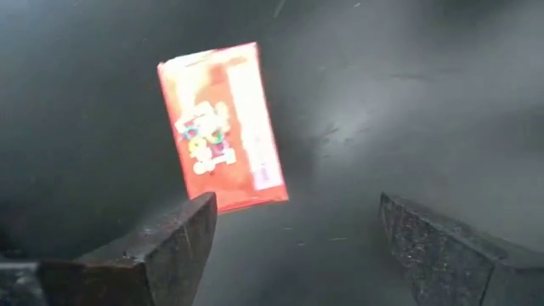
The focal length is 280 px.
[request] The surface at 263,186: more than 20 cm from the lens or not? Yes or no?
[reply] no
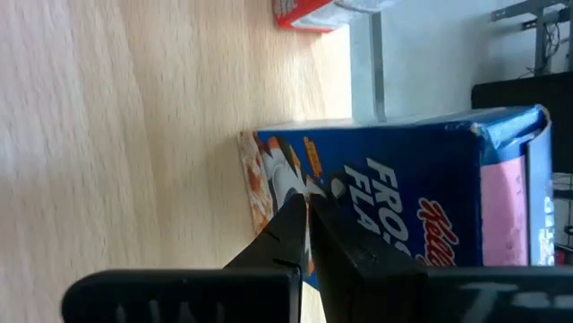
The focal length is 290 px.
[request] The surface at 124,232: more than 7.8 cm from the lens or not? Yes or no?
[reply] yes
